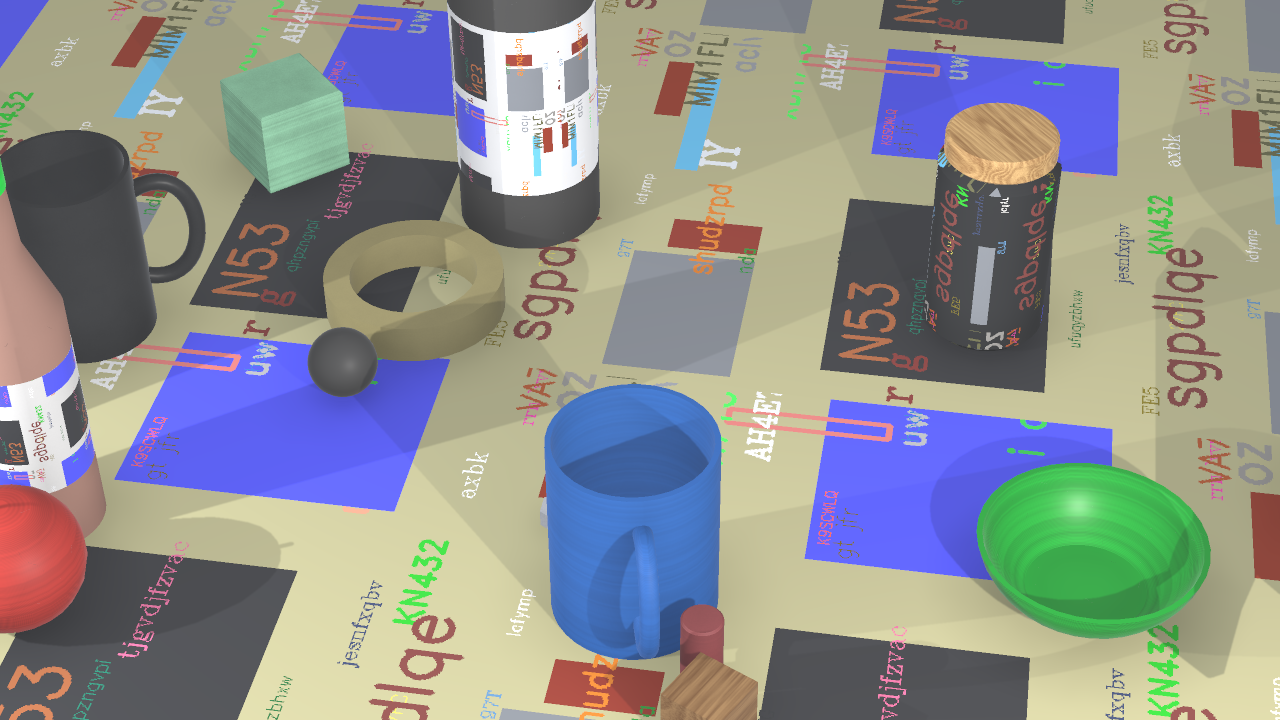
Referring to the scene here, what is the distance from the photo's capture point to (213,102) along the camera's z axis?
155.1 cm

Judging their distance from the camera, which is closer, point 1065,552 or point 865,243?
point 1065,552

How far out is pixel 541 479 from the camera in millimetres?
1257

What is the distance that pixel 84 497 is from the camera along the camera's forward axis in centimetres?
121.1

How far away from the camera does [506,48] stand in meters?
1.329

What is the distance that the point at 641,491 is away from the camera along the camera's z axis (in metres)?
1.193

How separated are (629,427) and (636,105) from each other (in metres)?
0.432

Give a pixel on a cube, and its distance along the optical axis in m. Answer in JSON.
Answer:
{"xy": [285, 122], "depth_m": 1.442}

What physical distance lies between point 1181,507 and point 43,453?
587 mm

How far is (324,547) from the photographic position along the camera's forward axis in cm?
121.7

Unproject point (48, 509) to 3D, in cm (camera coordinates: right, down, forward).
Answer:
(-29.6, 7.5, 114.8)

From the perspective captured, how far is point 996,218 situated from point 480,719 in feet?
1.327

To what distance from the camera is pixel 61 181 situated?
1343 mm

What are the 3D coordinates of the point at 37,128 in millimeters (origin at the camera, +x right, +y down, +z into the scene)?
(-402, -154, 1528)

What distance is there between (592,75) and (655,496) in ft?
1.227

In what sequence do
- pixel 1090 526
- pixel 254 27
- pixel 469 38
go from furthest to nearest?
pixel 254 27 > pixel 469 38 > pixel 1090 526

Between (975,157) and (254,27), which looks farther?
(254,27)

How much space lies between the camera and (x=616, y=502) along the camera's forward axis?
1.085 metres
